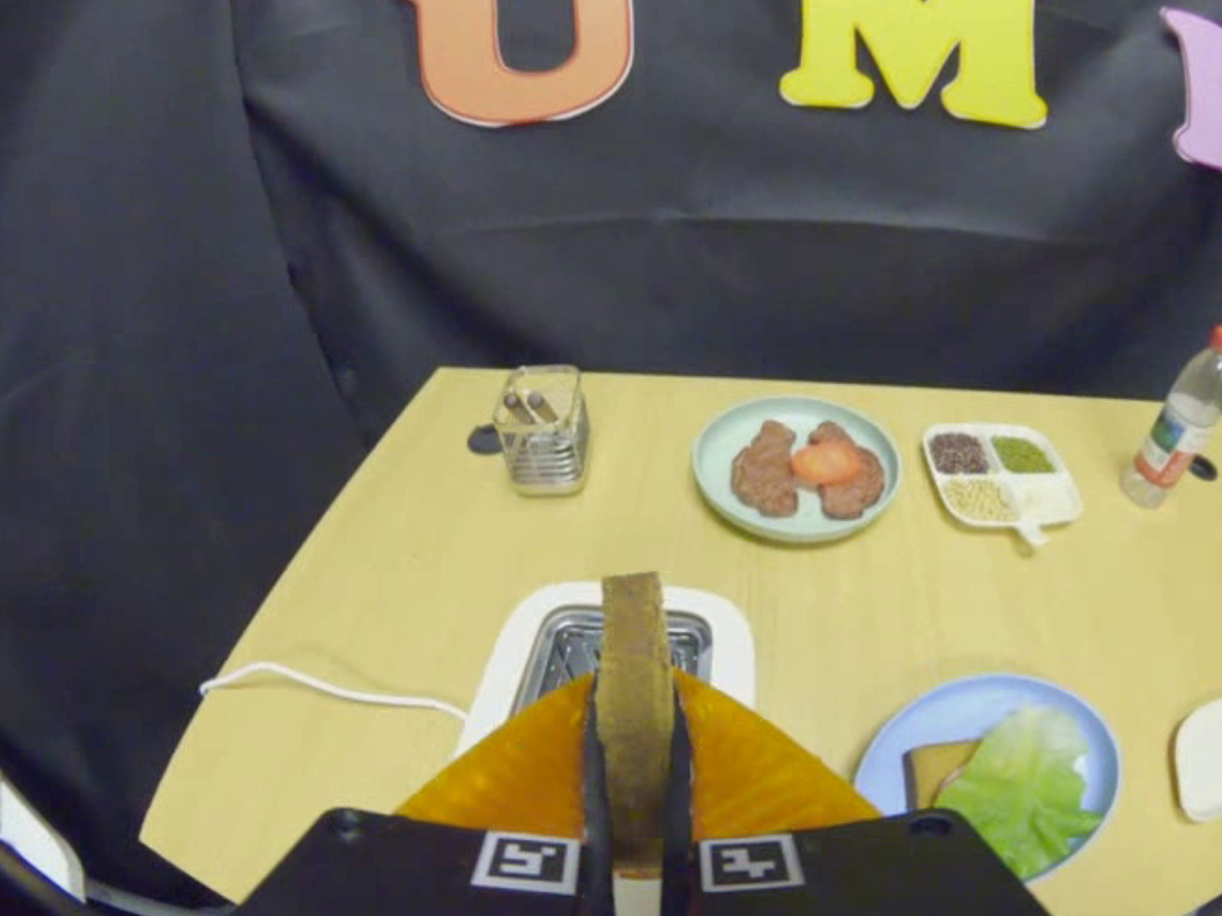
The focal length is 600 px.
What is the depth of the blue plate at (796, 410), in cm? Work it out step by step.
True size ≈ 20.6 cm
Opposite edges: (694, 469), (900, 469)
Size in the image = 900 - 694 = 206 px
Depth = focal length * true size / size in the image = 600 * 20.6 / 206 = 60.0 cm
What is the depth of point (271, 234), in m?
0.688
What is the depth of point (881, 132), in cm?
62.6
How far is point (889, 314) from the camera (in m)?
0.766
